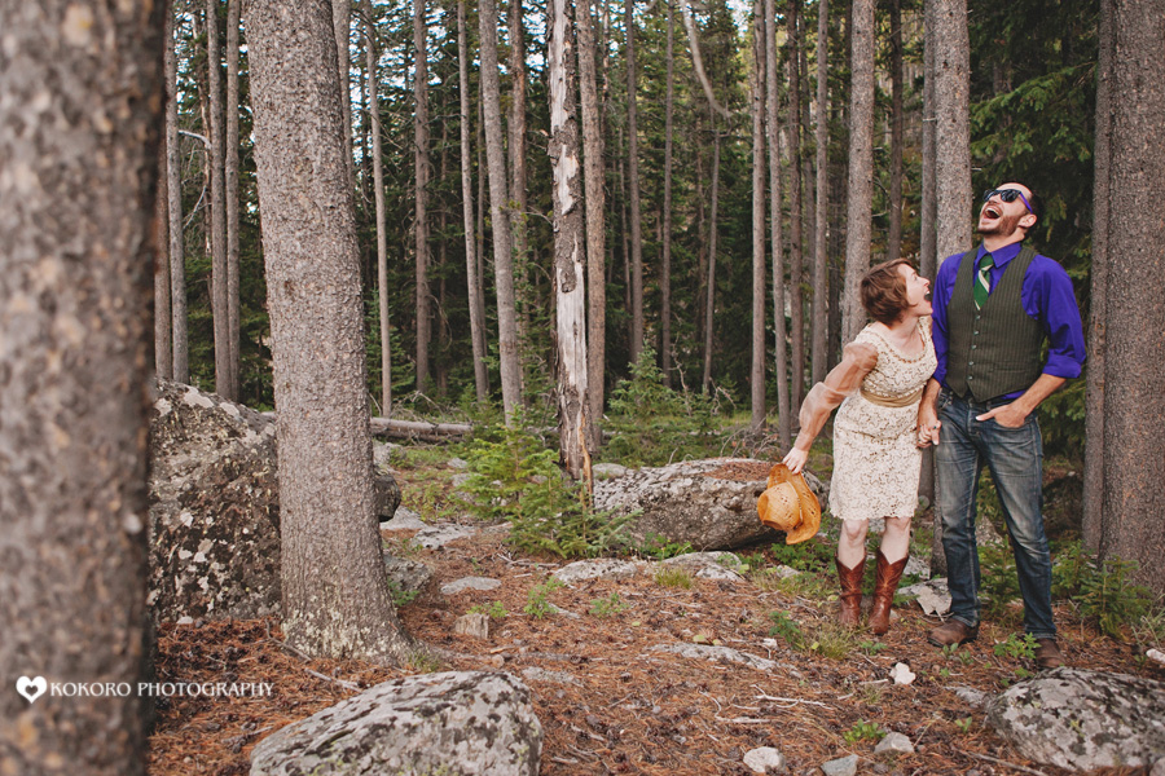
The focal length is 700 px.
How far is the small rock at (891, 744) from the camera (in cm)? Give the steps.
Edge pixels: (874, 747), (914, 747)
True size ≈ 19.3 cm
Apparent size = 914 - 874 = 40 px
Depth = focal length × true size / apparent size = 700 × 19.3 / 40 = 337.8 cm
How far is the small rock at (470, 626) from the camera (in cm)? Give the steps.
Edge pixels: (452, 626), (489, 626)
True size ≈ 23.8 cm
Apparent size = 489 - 452 = 37 px
Depth = focal length × true size / apparent size = 700 × 23.8 / 37 = 450.3 cm
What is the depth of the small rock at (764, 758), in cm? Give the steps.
Edge pixels: (744, 763), (783, 756)
True size ≈ 18.0 cm
Apparent size = √((783 - 744)² + (763 - 756)²) = 40 px
Depth = focal length × true size / apparent size = 700 × 18.0 / 40 = 315.0 cm
